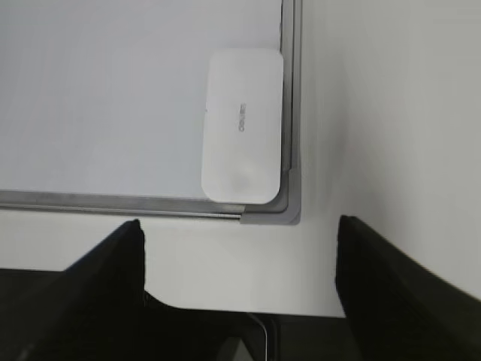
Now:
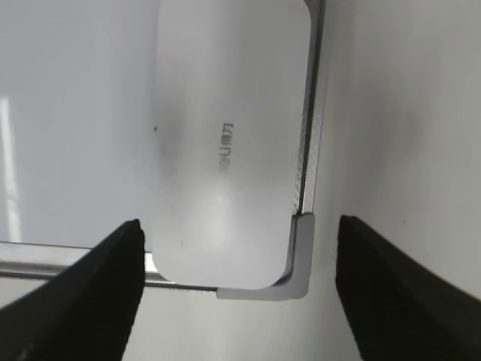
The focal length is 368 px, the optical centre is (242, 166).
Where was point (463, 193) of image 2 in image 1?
[395, 157]
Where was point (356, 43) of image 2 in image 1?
[316, 77]
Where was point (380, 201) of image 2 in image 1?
[342, 164]
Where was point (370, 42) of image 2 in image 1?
[324, 76]
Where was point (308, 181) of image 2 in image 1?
[294, 149]
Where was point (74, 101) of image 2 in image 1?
[162, 113]
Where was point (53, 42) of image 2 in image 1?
[155, 85]
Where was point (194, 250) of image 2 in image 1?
[225, 176]
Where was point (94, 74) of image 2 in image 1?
[174, 99]
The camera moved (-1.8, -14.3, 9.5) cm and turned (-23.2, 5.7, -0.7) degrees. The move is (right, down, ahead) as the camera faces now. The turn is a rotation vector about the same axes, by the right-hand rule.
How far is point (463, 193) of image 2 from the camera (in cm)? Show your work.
Same point in image 1: (395, 157)
Lens distortion: small
Corrected for the turn = (395, 157) rotated by (23.2, -5.7, 0.7) degrees = (367, 3)
Shift in y = 3 − 193 = -190 px
Pixels from centre = 3 − 166 = -163 px
Depth = (focal length × move down − pixels from centre × move ahead) / shift = (368 × (-14.3) − (-163) × 9.5) / (-190) = (-5262.4 − (-1548.5)) / (-190) = -3713.9 / (-190) = 19.5 cm
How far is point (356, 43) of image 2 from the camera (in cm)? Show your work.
Same point in image 1: (316, 77)
Lens distortion: small
Corrected for the turn = (316, 77) rotated by (23.2, -5.7, 0.7) degrees = (292, -105)
Shift in y = -105 − 43 = -148 px
Pixels from centre = -105 − 166 = -271 px
Depth = (focal length × move down − pixels from centre × move ahead) / shift = (368 × (-14.3) − (-271) × 9.5) / (-148) = (-5262.4 − (-2574.5)) / (-148) = -2687.9 / (-148) = 18.2 cm
